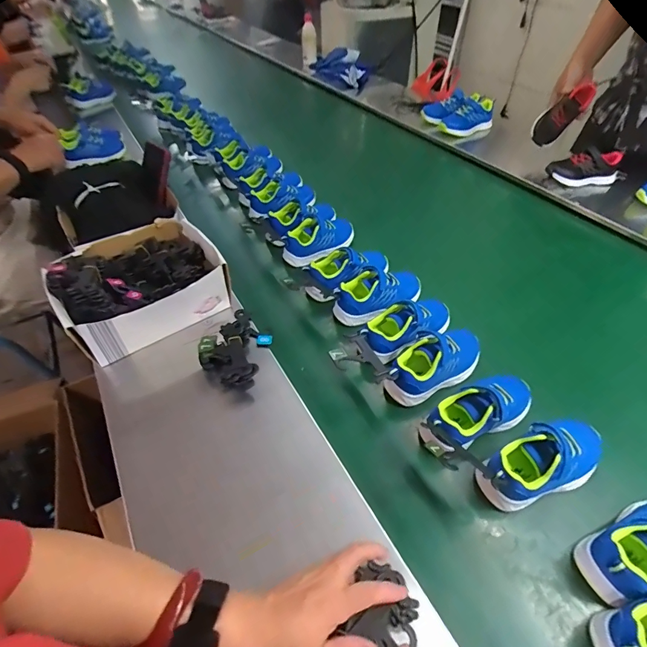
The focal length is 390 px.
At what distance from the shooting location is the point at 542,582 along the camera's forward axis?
1.355ft

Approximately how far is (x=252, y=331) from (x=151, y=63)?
1.632m

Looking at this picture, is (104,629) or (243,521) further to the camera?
(243,521)

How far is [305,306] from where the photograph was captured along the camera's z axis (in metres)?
0.736

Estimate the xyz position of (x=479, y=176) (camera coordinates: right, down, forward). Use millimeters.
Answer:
(500, -471, 1257)

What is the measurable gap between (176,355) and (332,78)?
58.42 inches

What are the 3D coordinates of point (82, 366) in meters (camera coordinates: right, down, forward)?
(-0.972, 0.172, 1.580)

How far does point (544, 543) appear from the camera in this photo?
44.6cm

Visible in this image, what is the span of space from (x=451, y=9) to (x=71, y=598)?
2.735 m

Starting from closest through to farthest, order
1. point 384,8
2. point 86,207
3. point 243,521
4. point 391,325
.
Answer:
point 243,521
point 391,325
point 86,207
point 384,8

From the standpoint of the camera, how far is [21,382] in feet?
5.019

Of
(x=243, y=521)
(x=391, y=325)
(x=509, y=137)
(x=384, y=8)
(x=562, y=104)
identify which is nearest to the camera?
(x=243, y=521)

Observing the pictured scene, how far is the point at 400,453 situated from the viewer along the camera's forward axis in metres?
0.555

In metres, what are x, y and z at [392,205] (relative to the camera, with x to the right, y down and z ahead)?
(0.248, -0.422, 1.404)

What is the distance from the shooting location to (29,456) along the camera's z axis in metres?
1.104

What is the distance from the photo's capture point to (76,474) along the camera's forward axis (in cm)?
113.3

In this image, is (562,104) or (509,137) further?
(509,137)

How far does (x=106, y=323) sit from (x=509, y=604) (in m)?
0.591

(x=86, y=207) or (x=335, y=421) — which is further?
(x=86, y=207)

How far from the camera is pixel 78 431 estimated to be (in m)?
1.191

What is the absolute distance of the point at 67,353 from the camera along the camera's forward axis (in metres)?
1.575

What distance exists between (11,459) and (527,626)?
4.209 ft

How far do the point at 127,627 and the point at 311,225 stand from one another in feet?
2.199
